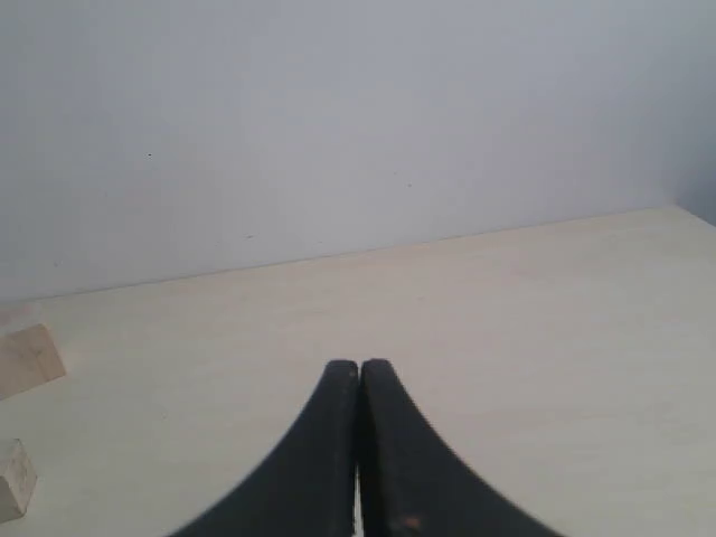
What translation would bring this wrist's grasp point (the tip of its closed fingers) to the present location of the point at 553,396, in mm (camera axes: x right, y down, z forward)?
(142, 76, 281)

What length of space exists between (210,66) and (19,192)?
25.3 cm

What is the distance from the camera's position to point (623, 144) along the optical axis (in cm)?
61.2

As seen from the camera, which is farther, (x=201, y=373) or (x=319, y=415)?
(x=201, y=373)

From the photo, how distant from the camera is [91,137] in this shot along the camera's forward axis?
0.57 metres

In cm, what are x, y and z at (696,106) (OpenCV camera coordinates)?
(36.4, -15.0, 59.6)

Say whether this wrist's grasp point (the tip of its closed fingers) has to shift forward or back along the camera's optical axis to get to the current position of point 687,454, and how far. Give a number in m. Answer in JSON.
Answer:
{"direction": "forward", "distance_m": 0.221}

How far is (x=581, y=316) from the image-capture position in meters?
0.48

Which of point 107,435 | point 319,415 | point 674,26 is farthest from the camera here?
point 674,26

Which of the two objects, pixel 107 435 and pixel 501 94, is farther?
pixel 501 94

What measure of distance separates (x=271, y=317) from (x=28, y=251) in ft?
0.98

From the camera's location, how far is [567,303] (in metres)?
0.51

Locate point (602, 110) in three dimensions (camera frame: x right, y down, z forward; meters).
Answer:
(0.261, -0.145, 0.589)

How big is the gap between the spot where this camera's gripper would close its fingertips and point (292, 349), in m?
0.39

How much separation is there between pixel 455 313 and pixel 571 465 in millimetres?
190

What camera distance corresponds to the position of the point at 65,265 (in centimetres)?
64.1

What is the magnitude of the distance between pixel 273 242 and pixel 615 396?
0.39 meters

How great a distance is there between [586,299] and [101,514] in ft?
1.39

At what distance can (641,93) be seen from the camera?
1.915 ft

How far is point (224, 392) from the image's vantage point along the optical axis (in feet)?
1.50

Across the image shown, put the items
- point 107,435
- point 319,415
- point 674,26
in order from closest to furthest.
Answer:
1. point 319,415
2. point 107,435
3. point 674,26

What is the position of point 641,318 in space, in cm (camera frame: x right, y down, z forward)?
(24.2, 6.1, 47.2)

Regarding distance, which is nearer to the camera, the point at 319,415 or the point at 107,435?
the point at 319,415

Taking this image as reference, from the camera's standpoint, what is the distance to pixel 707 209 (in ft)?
2.17

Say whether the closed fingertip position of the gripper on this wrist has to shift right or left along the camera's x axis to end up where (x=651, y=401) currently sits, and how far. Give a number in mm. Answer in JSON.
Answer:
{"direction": "right", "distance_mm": 204}

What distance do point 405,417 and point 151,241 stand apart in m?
0.59

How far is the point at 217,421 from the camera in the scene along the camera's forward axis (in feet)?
1.40
